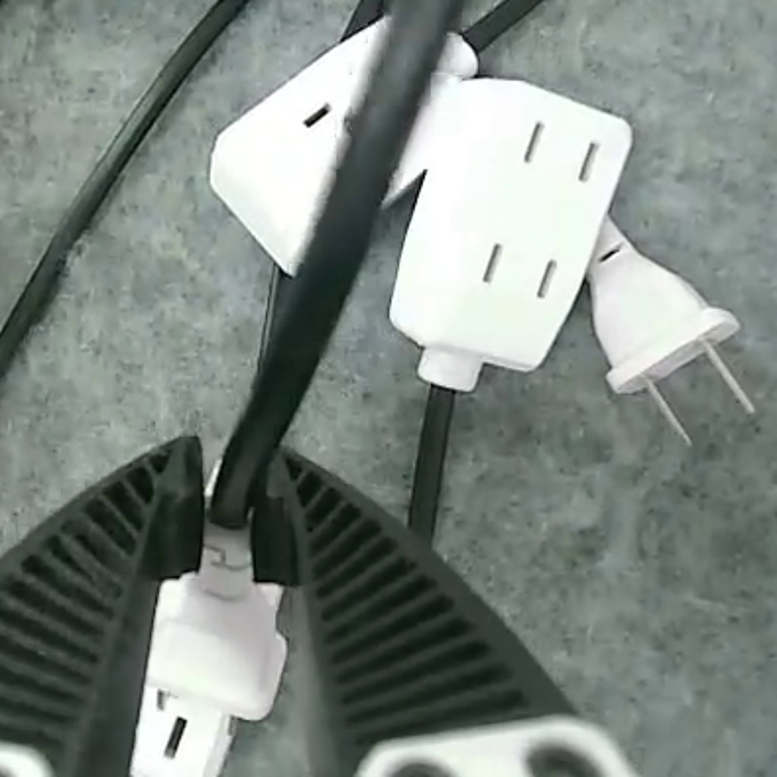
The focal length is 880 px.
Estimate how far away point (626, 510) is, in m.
0.175
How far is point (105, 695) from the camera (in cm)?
8.6
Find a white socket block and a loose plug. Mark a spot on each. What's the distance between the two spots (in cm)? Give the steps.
White socket block: at (179, 750), depth ~ 15.4 cm
Loose plug: at (652, 325), depth ~ 16.6 cm
Gap in the image plane ~ 11.4 cm
Depth gap = 16.6 - 15.4 = 1.2 cm
Straight-line distance = sqrt(gap in the image plane**2 + depth gap**2) = sqrt(11.4**2 + 1.2**2) = 11.5 cm
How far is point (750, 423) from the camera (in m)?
0.176
